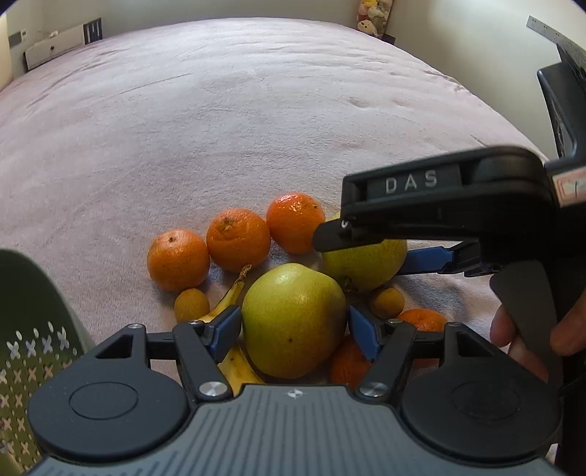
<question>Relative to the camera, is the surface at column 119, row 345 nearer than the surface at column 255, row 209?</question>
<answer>Yes</answer>
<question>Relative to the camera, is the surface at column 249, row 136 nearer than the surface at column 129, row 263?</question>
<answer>No</answer>
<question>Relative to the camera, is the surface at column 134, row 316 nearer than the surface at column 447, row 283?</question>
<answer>Yes</answer>
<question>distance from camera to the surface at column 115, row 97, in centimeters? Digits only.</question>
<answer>37.2</answer>
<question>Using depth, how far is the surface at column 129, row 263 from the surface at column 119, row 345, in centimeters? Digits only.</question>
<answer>13.6</answer>
